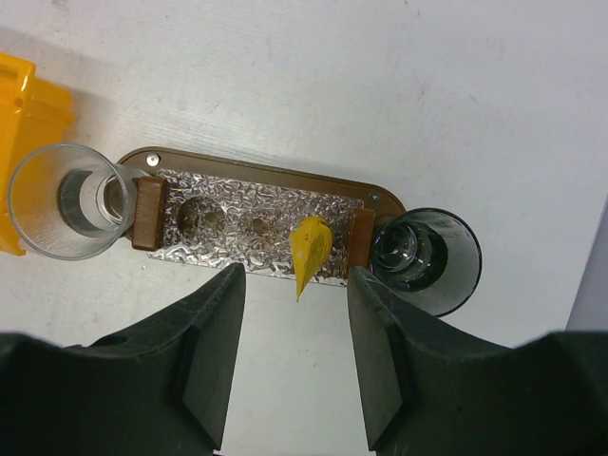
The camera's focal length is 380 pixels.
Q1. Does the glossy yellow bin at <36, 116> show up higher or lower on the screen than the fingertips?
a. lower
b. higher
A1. b

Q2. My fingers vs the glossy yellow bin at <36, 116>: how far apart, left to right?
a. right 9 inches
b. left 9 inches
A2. b

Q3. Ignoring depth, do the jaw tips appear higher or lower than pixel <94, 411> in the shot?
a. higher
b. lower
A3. a

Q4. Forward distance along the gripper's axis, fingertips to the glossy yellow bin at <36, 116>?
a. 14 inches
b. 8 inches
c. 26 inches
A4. b

